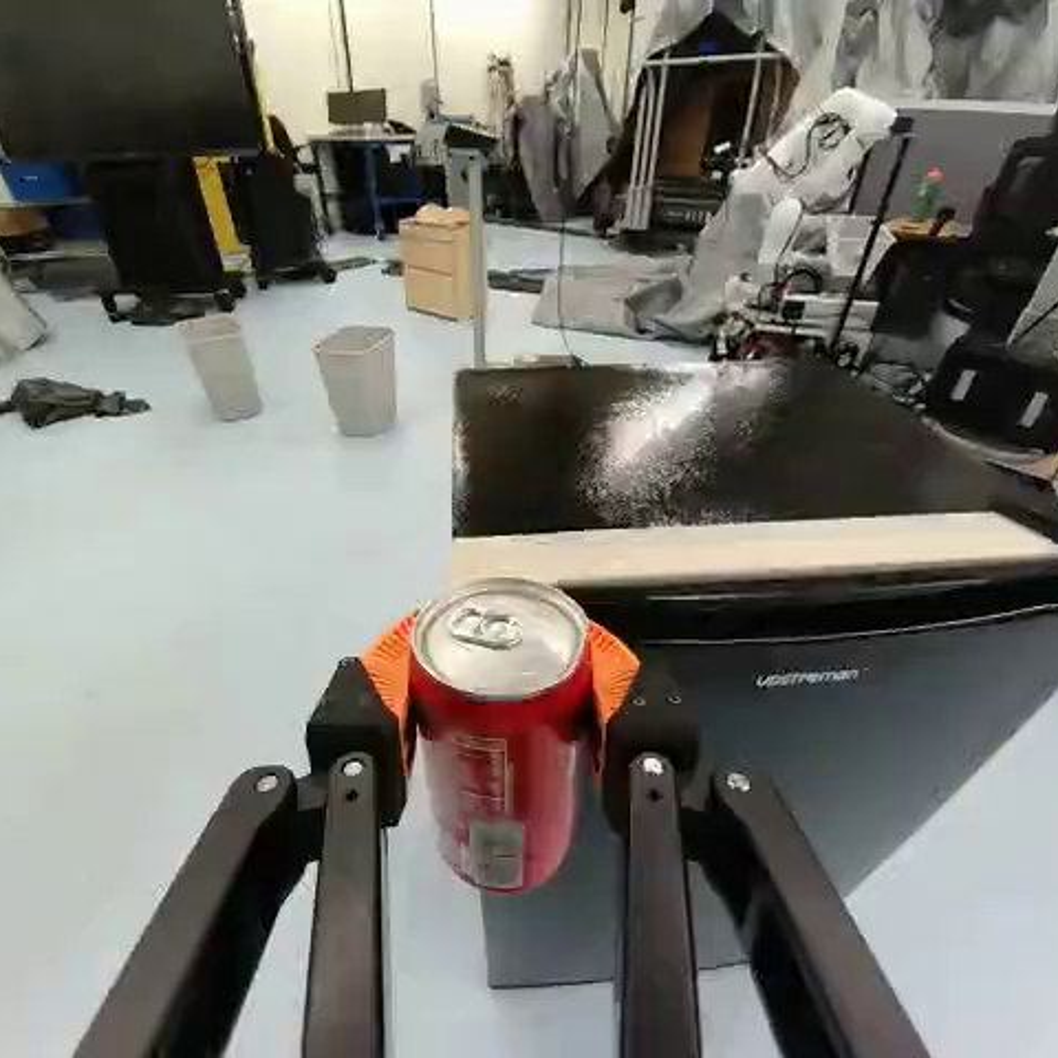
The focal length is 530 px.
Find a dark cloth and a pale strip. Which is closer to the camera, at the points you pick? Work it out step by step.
Dark cloth: pixel (42, 402), depth ≈ 233.9 cm
Pale strip: pixel (911, 541), depth ≈ 37.0 cm
Compare the depths: 37.0 < 233.9
Closer to the camera: pale strip
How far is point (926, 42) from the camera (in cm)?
266.9
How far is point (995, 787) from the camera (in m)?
1.05
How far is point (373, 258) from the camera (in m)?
5.24
